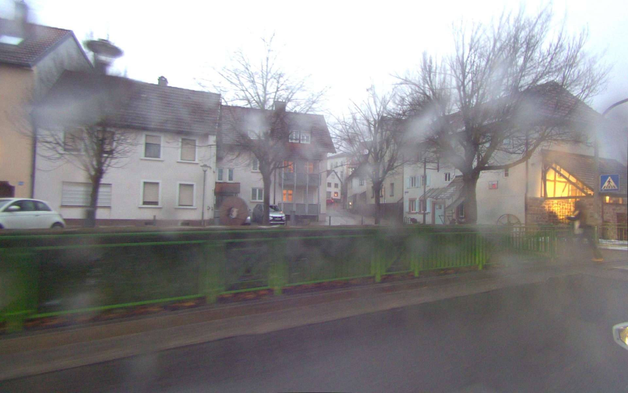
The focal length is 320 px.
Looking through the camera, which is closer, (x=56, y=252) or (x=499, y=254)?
(x=56, y=252)

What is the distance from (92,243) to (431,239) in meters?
5.91

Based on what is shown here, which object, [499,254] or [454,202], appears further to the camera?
[454,202]

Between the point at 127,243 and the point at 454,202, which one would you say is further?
the point at 454,202

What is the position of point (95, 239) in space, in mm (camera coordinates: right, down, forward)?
(-2594, 459, 3788)

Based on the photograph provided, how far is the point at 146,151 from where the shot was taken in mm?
20683

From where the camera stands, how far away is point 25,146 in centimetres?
1800

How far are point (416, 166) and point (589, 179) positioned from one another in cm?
1591

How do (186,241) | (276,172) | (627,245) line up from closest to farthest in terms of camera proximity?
(186,241), (627,245), (276,172)

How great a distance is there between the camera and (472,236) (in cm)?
747

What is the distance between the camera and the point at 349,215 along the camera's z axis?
19.9ft

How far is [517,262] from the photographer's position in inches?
312

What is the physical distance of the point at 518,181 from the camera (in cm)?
2102

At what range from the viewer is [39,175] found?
18454 mm

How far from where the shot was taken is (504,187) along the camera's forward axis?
21.9 meters

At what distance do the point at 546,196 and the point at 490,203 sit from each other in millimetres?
3295

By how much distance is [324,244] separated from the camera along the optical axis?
215 inches

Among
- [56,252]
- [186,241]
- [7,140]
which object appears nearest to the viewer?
[56,252]

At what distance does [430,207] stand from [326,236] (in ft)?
82.2

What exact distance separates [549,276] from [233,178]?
25541mm

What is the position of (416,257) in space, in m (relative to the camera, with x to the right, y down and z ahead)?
(2.05, 1.15, 6.57)

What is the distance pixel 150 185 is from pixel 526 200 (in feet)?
78.9

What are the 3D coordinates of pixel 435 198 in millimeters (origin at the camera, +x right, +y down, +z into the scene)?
(10307, -27, 27845)
